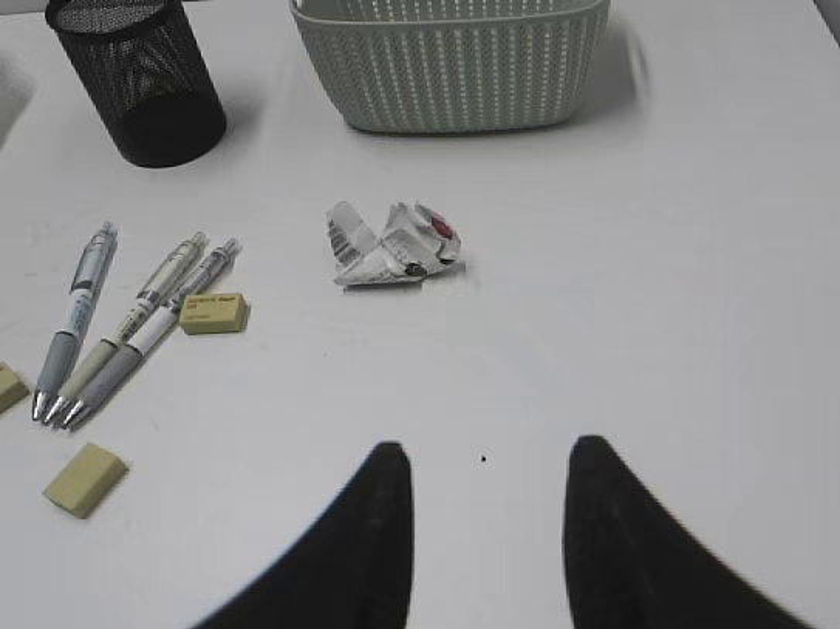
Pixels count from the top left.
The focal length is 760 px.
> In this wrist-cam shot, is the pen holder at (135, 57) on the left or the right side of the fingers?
Left
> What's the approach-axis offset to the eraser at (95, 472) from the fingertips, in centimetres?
21.0 centimetres
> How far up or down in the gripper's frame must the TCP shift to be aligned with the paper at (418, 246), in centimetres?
5.7 centimetres down
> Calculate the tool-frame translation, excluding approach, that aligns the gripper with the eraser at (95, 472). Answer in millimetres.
184 millimetres left; 132 millimetres down
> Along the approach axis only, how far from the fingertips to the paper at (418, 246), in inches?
12.7 inches
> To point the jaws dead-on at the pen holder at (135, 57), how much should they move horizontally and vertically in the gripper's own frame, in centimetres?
20.5 centimetres left; 3.9 centimetres up
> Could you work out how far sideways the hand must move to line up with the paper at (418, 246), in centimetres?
3.6 centimetres left
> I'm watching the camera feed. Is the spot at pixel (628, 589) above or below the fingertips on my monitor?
Below
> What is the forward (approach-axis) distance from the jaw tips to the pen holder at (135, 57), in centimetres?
39.3 centimetres
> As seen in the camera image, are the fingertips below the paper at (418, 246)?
Yes
